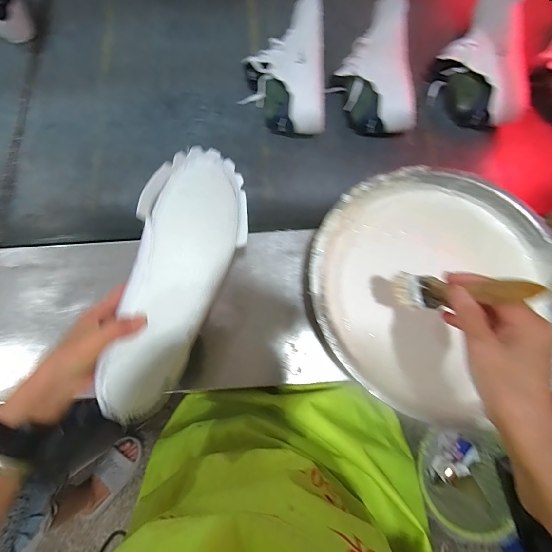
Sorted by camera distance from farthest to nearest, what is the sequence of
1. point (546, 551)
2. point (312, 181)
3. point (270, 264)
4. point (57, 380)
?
point (312, 181), point (270, 264), point (57, 380), point (546, 551)

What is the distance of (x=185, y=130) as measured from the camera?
60.9 centimetres

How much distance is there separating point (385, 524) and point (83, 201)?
68.6 centimetres

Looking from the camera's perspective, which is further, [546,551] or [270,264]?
[270,264]

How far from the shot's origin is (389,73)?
21.05 inches

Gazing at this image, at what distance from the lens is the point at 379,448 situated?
0.440 metres

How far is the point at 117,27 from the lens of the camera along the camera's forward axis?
26.20 inches

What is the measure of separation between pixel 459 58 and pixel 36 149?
2.693 ft

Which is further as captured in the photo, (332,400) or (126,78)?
(126,78)

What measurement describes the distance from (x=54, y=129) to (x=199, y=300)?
1.748 feet

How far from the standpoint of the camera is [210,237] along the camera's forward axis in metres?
0.351

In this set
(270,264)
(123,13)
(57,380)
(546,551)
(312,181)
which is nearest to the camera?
(546,551)

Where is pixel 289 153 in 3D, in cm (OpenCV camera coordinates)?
(2.6, -23.7, 59.8)

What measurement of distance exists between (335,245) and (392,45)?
39.2 centimetres

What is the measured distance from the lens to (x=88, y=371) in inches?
12.88

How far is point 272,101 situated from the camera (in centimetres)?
56.0

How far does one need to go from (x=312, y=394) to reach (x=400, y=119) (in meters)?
0.484

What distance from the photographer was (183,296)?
34.1cm

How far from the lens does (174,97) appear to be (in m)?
0.620

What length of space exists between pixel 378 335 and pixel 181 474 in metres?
0.316

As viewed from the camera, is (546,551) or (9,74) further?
(9,74)

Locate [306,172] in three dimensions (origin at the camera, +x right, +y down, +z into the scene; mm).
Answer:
(57, -198, 591)

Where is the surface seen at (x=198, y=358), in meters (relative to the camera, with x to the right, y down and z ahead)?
(-0.123, 0.129, 0.502)
